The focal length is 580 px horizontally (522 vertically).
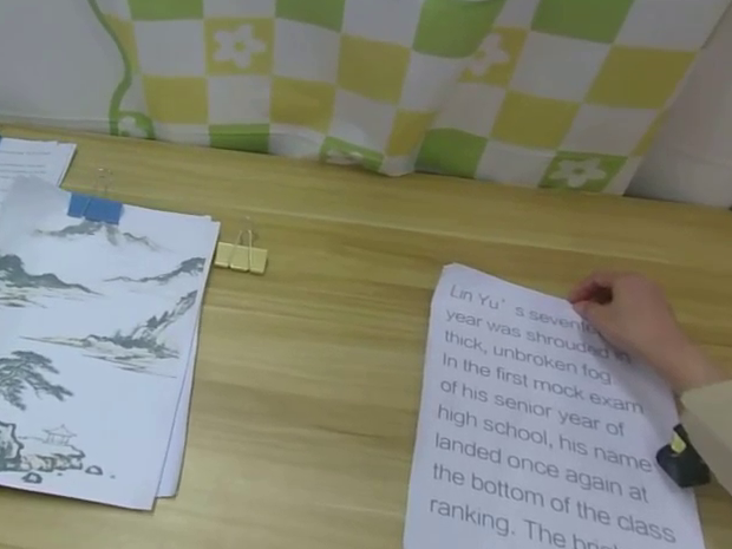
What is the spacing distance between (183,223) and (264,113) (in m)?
0.185

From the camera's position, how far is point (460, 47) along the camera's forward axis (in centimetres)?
54.9

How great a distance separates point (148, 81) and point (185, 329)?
0.321 metres

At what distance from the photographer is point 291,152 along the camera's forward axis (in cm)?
68.3

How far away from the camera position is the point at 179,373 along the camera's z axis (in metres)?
0.478

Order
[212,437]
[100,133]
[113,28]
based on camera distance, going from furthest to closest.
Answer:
[100,133]
[113,28]
[212,437]

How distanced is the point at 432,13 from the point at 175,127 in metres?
0.322

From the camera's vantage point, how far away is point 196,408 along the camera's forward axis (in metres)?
0.482

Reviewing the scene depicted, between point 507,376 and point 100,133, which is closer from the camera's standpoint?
point 507,376

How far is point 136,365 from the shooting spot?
473mm

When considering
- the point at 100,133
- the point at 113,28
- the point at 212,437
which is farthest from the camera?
the point at 100,133

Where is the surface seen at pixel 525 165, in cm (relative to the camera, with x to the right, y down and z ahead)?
(17.9, -14.1, 70.4)

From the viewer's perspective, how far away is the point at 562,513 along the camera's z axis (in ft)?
1.611

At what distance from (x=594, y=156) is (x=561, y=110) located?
8.2cm

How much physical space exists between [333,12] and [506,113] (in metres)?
0.224

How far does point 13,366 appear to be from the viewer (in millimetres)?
436

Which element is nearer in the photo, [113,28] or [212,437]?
[212,437]

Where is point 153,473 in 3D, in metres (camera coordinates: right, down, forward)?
(-0.158, 0.165, 0.427)

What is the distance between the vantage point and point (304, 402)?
0.506m

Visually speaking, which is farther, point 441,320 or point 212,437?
point 441,320

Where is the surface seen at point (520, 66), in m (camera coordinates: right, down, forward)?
(0.153, -0.233, 0.604)

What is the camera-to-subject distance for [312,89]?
621 millimetres

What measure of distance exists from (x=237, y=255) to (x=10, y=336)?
22.3 centimetres
